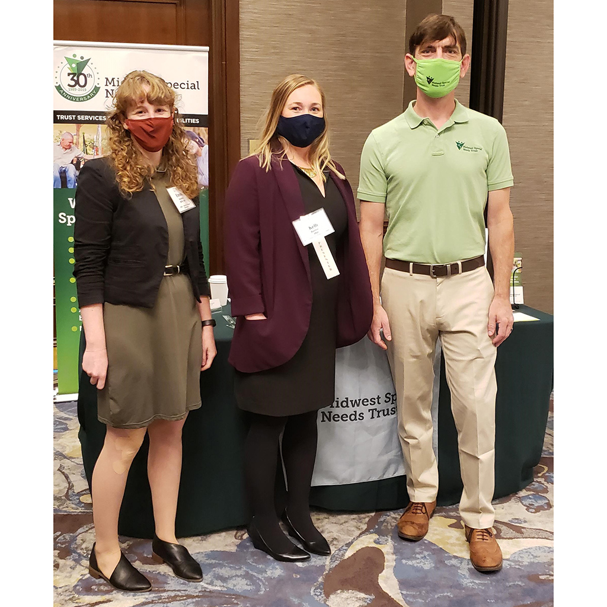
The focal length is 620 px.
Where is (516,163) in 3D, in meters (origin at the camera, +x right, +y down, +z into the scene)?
(1.42, -0.94, 4.17)

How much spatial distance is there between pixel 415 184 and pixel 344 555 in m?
1.23

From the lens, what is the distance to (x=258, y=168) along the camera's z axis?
1.81m

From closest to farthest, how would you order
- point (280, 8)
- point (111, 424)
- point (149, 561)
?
point (111, 424) → point (149, 561) → point (280, 8)

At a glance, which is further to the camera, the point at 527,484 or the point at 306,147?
the point at 527,484

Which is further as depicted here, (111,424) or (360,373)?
(360,373)

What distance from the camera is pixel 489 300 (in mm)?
2027

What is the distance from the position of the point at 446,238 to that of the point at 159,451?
110 cm

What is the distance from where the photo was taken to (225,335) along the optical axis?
210 centimetres

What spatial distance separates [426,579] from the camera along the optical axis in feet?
6.37

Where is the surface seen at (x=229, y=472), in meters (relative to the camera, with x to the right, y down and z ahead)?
(-0.25, 0.58, 2.15)

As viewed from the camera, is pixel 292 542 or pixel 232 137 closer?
pixel 292 542

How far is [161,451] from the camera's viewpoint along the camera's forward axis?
1905 millimetres

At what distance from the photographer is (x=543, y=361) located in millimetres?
2424

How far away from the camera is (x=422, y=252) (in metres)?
1.98

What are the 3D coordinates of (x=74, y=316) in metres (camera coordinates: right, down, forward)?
(-1.33, 0.08, 3.63)

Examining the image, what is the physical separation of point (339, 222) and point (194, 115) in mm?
2032

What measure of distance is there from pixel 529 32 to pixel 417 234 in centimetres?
274

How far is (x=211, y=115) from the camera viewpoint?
3.94 m

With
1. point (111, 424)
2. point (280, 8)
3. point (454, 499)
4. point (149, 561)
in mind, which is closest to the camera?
point (111, 424)

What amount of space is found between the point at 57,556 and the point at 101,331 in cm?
87

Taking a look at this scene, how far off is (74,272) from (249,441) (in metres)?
0.76

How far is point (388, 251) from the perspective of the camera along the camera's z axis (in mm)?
2049
